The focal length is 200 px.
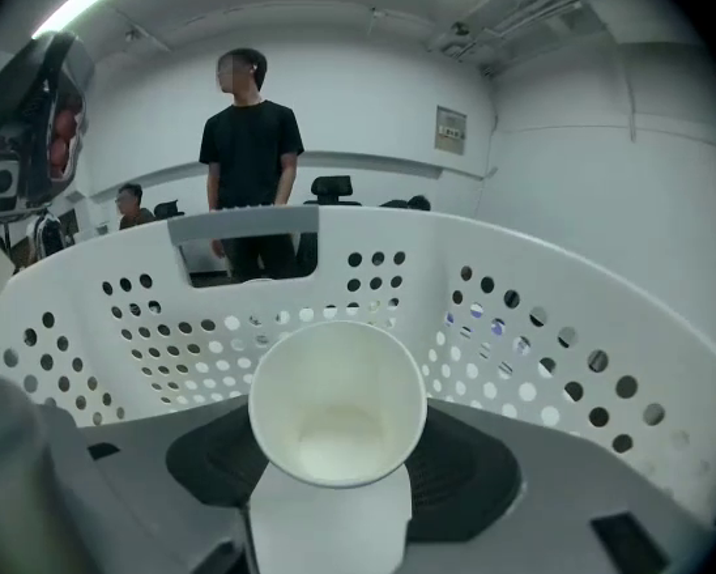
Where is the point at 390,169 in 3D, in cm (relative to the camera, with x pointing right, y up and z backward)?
(41.4, 144.9, -226.3)

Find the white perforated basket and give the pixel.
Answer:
(544, 334)

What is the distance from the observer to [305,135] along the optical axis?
1852 millimetres

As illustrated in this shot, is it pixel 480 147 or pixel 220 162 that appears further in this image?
pixel 480 147

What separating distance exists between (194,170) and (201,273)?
1364 millimetres

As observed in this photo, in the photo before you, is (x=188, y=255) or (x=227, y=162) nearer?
(x=227, y=162)

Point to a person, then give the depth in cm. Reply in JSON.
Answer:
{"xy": [252, 164], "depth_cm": 76.1}

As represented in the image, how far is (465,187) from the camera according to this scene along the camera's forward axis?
251.5 centimetres

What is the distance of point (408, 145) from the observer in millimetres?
2119

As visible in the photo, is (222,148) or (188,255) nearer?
(222,148)

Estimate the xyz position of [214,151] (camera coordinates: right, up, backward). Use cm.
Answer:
(-66.1, 67.0, -70.2)

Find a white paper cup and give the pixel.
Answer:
(335, 404)

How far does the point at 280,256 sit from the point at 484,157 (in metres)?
3.07

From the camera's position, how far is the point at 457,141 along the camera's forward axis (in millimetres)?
2188

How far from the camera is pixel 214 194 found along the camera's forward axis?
787mm

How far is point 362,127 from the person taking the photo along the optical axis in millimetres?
1938

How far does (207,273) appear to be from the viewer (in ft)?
7.47

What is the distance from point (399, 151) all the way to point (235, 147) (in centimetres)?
201.9

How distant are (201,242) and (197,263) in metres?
0.32

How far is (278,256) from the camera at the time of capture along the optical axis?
99.8 cm
